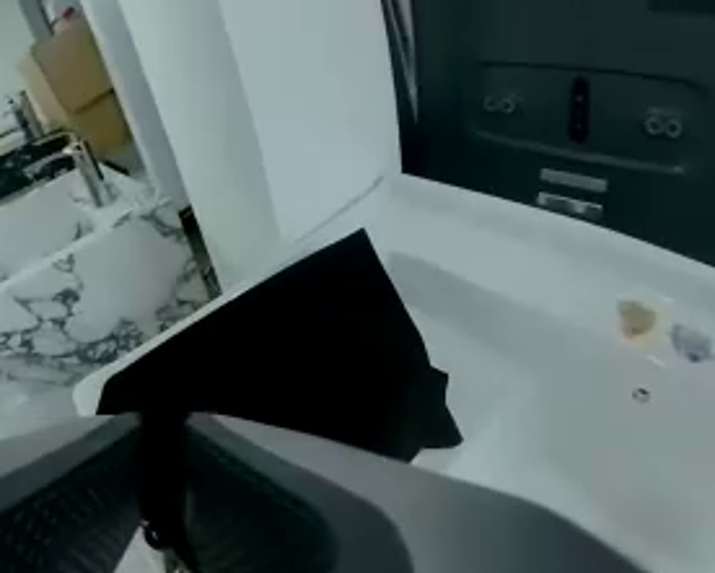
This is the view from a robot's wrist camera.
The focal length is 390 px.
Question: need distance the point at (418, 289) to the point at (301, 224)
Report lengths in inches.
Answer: I'd say 5.9 in.

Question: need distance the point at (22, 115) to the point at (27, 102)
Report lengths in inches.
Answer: I'd say 3.3 in.

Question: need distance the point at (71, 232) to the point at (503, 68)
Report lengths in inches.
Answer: I'd say 39.0 in.

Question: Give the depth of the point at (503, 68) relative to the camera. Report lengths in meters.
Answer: It's 0.582 m away.

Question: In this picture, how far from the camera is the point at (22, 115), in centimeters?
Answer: Somewhere near 125.7 cm.

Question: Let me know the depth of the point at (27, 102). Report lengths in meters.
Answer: I'd estimate 1.225 m.

